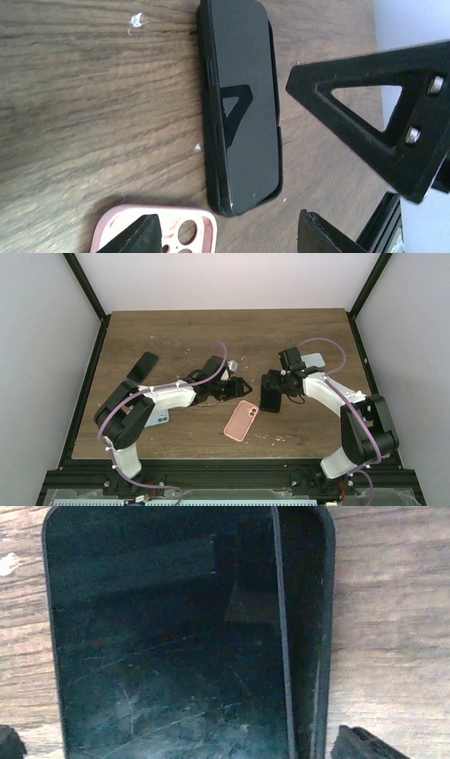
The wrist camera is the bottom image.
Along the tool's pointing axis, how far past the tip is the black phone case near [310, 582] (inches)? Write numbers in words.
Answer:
Two inches
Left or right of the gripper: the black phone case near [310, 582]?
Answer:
Right
